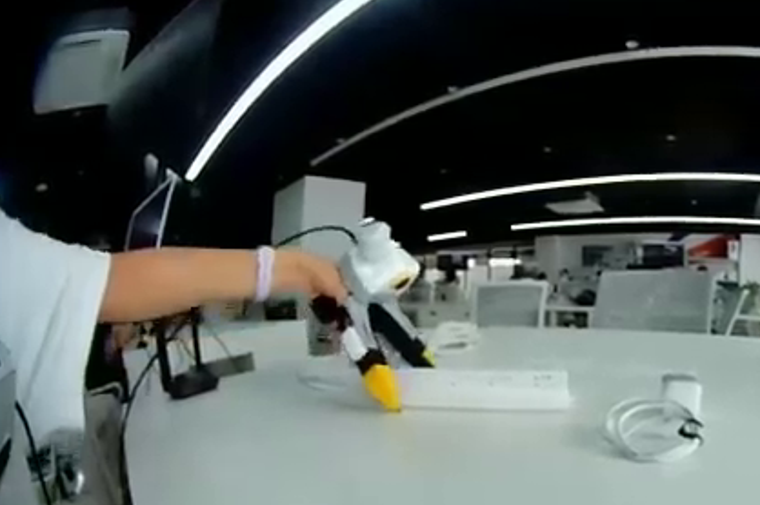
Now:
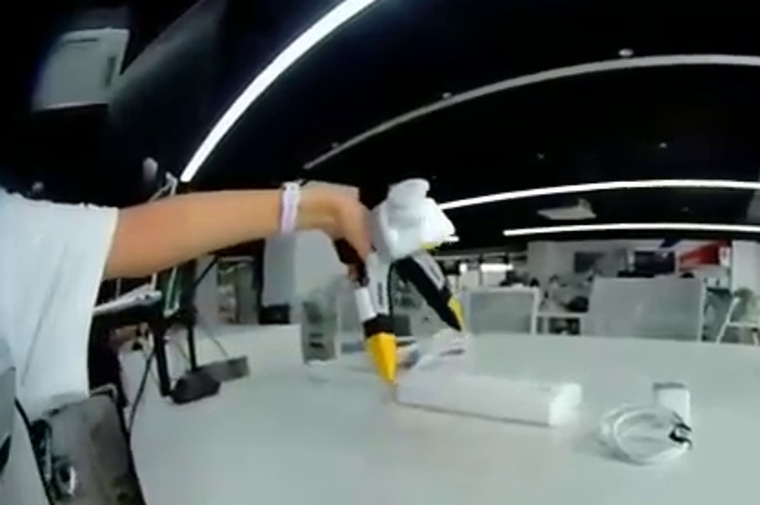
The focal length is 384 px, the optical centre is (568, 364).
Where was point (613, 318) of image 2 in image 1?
[621, 312]
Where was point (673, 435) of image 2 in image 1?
[683, 431]
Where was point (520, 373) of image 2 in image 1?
[526, 367]
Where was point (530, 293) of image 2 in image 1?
[538, 287]
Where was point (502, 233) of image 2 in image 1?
[510, 227]
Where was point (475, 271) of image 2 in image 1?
[483, 266]
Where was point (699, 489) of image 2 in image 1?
[708, 490]
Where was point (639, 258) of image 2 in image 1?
[647, 252]
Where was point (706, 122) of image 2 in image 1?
[713, 115]
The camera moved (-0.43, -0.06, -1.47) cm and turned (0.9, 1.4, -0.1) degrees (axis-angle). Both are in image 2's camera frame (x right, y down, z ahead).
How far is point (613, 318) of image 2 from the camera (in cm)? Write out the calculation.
In image 1: (621, 312)
Lens distortion: small
Corrected for the turn = (621, 312) rotated by (-0.9, -1.4, 0.1) degrees = (611, 318)
Disparity in x = 611 - 613 = -2 px, too small to triangulate
Estimated depth ~ 149.8 cm
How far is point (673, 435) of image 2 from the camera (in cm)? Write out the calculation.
In image 1: (683, 431)
Lens distortion: small
Corrected for the turn = (683, 431) rotated by (-0.9, -1.4, 0.1) degrees = (673, 437)
Disparity in y = 437 - 435 = 2 px, too small to triangulate
Estimated depth ~ 29.5 cm
